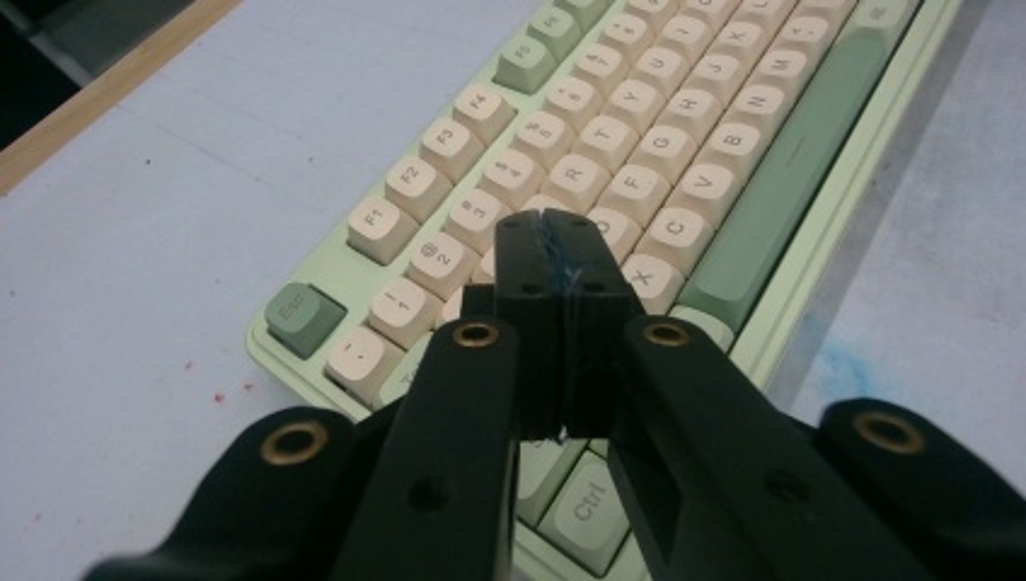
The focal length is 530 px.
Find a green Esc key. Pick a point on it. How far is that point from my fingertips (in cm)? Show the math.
Where the fingertips would meet: pixel (536, 268), depth ~ 10.8 cm
Green Esc key: pixel (303, 315), depth ~ 15.6 cm
Forward = object depth - fingertip depth = 15.6 - 10.8 = 4.8 cm
Right of the fingertips ~ -6.7 cm
Down from the fingertips ~ 1.2 cm
Straight-line distance = sqrt(forward**2 + right**2 + down**2) = sqrt(4.8**2 + (-6.7)**2 + 1.2**2) = 8.3 cm
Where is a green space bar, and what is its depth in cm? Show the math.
Position in the image: (722, 291)
Edge pixels: (762, 161), (814, 192)
Size in the image = sqrt((814 - 762)**2 + (192 - 161)**2) = 61 px
Real size ~ 1.7 cm
Depth = focal length * real size / size in the image = 530 * 1.7 / 61 = 14.8 cm
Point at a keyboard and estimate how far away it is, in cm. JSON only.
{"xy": [688, 119], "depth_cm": 17.1}
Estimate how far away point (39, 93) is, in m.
1.262
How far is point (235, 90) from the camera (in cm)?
30.0
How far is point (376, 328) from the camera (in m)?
0.157
